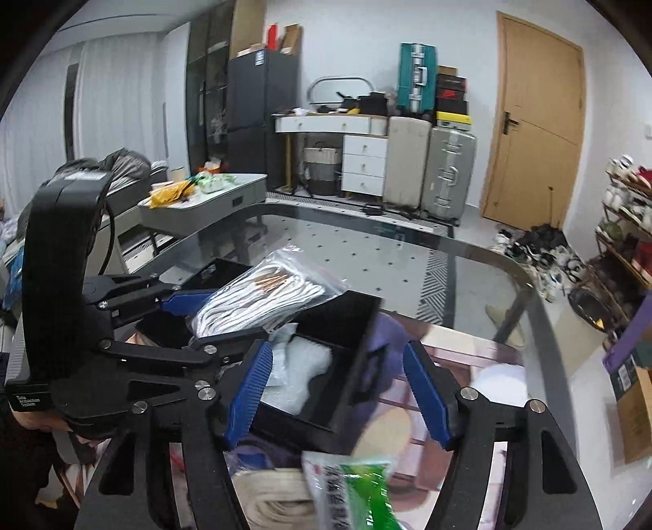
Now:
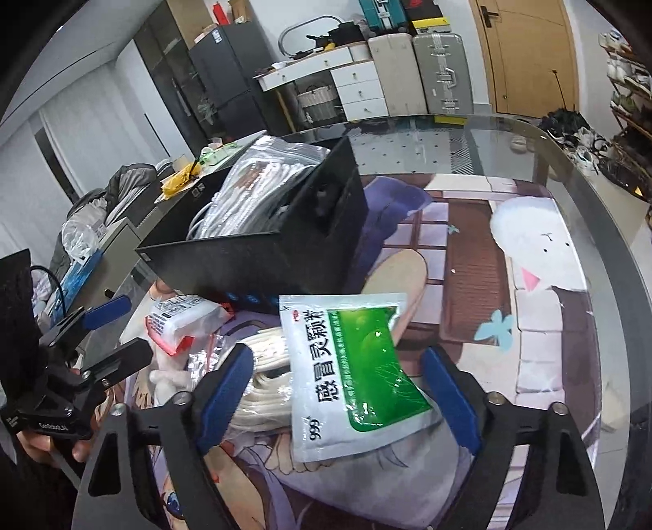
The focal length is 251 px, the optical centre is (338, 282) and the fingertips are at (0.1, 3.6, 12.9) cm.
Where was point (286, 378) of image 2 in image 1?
[303, 511]
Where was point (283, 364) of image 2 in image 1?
[298, 499]
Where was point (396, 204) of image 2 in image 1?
[396, 356]
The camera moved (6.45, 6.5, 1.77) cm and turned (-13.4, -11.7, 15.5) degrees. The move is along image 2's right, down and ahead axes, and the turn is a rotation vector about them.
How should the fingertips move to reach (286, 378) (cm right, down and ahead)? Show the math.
In image 1: (303, 511)
Lens distortion: too large to triangulate
Estimated depth ≈ 11.3 cm
Right of the camera ≈ -2.5 cm
Down from the camera ≈ 4.6 cm
From the fingertips = (right, down, depth) − fingertips = (-2.5, 4.6, 11.3) − (0.1, 3.6, 12.9) = (-2.6, 1.0, -1.6) cm
Between the fingers? maybe
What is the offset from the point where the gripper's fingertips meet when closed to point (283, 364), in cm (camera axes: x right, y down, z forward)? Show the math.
In image 1: (298, 499)
Lens distortion: too large to triangulate
Estimated depth ≈ 12.2 cm
Right of the camera ≈ -2.8 cm
Down from the camera ≈ 4.2 cm
From the fingertips = (right, down, depth) − fingertips = (-2.8, 4.2, 12.2) − (0.1, 3.6, 12.9) = (-2.9, 0.6, -0.7) cm
Between the fingers? maybe
